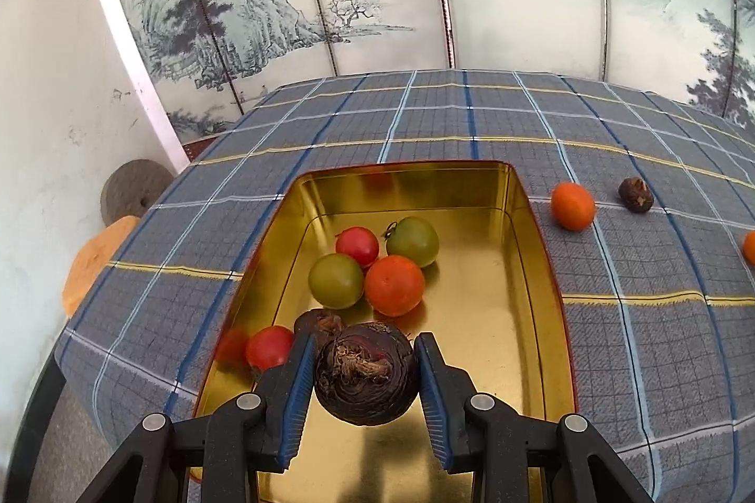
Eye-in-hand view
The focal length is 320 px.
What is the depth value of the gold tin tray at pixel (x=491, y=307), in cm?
19.9
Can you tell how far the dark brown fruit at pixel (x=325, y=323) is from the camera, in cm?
18.0
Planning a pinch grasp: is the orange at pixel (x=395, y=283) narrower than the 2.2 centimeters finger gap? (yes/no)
no
